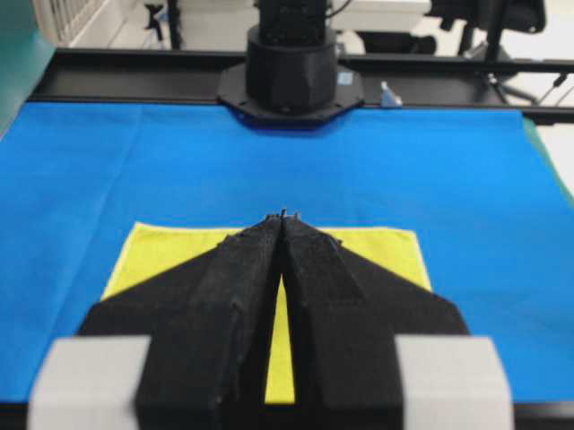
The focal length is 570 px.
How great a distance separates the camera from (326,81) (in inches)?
27.97

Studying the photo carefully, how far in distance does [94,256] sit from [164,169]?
14.8 cm

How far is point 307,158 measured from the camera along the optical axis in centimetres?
66.5

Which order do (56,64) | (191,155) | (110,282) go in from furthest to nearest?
(56,64), (191,155), (110,282)

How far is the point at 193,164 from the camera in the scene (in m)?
0.66

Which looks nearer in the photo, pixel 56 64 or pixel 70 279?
pixel 70 279

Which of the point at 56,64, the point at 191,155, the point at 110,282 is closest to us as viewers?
the point at 110,282

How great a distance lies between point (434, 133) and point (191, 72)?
372 millimetres

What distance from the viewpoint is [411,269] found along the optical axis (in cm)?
51.0

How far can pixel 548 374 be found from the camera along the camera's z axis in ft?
1.45

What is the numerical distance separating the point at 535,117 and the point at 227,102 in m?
0.42

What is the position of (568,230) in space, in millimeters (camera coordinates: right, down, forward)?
(294, 20, 574)

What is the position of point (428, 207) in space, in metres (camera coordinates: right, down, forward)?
(0.159, -0.004, 0.600)

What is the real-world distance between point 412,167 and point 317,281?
579mm

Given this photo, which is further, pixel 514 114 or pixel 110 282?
pixel 514 114

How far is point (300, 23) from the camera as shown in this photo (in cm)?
66.3

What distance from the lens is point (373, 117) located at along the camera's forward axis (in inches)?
29.34

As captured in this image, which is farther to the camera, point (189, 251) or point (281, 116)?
point (281, 116)

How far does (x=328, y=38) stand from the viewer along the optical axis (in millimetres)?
697

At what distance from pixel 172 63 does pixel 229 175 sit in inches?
12.36

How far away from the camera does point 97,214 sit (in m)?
0.59

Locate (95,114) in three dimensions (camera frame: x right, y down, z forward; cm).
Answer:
(-23.5, -12.6, 73.9)

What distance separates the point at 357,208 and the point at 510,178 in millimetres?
188
